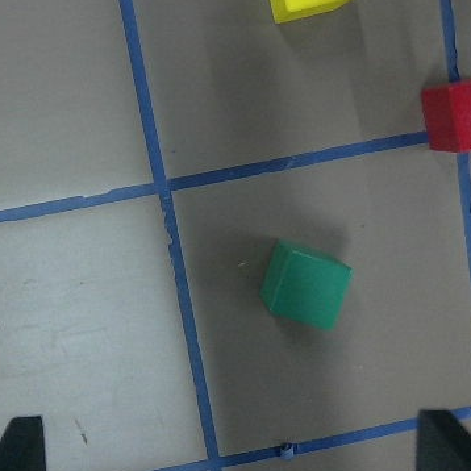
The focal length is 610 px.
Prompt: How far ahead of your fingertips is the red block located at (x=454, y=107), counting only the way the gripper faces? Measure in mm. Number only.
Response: 284

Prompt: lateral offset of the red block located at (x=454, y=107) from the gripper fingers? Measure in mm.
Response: right: 184

